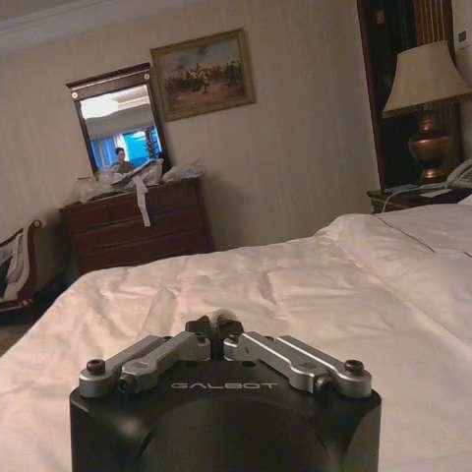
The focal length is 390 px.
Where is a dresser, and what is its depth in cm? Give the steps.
Location: (137, 226)
Opposite edges: (68, 239), (206, 213)
Apparent size = √((206 - 68)² + (239 - 213)²) = 140 px
Physical size ≈ 117.0 cm
Depth = focal length × physical size / apparent size = 390 × 117.0 / 140 = 325.9 cm
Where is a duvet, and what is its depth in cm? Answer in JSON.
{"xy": [294, 285], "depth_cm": 111.5}
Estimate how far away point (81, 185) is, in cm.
317.8
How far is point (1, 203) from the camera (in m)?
3.687
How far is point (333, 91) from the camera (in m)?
3.367
